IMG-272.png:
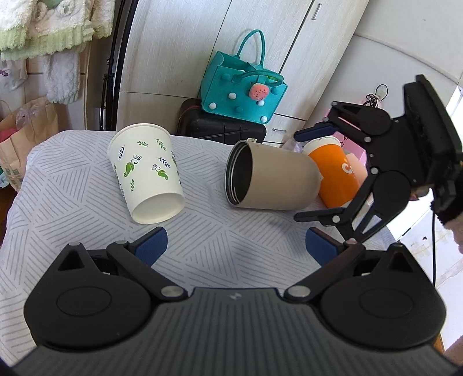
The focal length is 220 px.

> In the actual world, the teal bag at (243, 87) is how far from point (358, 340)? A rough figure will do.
77 cm
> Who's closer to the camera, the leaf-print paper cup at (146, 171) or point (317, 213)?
the leaf-print paper cup at (146, 171)
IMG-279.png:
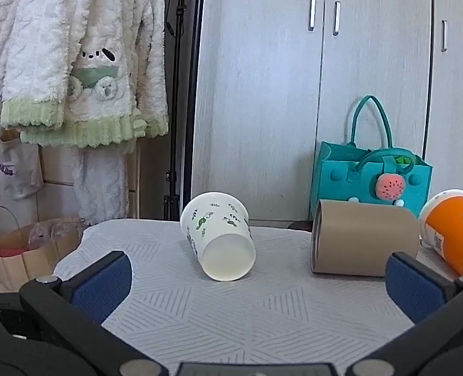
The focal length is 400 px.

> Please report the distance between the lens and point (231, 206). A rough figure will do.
41 cm
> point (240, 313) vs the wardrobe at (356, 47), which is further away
the wardrobe at (356, 47)
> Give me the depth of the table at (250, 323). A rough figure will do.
30 cm
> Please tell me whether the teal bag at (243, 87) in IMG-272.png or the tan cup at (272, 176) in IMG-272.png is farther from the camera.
the teal bag
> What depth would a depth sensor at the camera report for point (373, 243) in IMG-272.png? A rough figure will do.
31 cm
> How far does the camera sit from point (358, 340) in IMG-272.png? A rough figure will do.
3 cm
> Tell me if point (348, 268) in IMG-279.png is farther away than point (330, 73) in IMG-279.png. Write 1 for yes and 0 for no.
0
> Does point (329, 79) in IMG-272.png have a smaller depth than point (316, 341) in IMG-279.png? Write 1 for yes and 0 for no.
0
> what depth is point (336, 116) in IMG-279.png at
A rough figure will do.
108 cm
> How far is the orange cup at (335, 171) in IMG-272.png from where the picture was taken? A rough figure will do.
31 cm
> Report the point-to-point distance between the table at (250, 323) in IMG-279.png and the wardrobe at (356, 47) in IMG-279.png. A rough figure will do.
96 cm
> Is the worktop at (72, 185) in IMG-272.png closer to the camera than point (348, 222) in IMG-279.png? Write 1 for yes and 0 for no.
1
